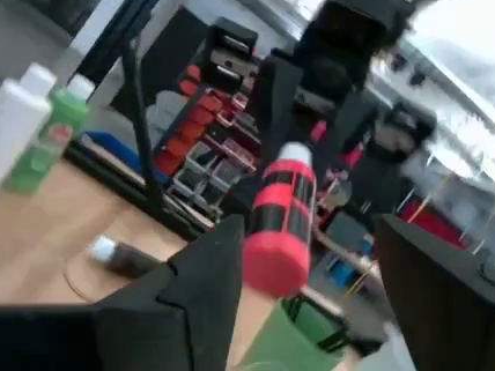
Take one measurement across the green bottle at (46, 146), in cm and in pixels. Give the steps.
Real size ≈ 16.6 cm
Edge pixels: (22, 193), (84, 78)
Size in pixels = √((84 − 22)² + (193 − 78)²) = 131 px
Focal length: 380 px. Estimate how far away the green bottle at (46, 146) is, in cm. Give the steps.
Depth = focal length × real size / size in pixels = 380 × 16.6 / 131 = 48.2 cm
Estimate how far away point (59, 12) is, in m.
4.086
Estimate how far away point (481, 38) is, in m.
3.175
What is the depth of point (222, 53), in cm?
27.2
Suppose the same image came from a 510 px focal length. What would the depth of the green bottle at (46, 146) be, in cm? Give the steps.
Depth = focal length × real size / size in pixels = 510 × 16.6 / 131 = 64.6 cm
